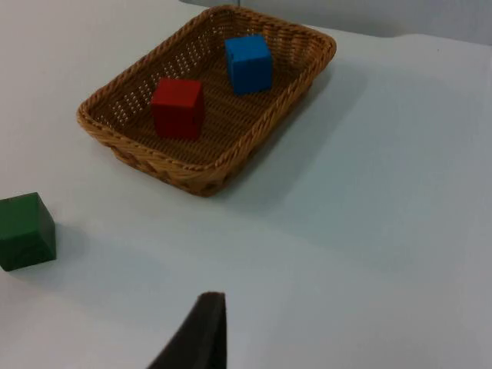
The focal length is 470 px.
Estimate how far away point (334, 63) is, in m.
0.666
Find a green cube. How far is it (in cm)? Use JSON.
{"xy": [24, 231], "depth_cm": 42.9}
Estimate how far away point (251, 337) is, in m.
0.405
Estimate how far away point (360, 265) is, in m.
0.449
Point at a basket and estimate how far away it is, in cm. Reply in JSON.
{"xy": [254, 138], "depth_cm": 47.8}
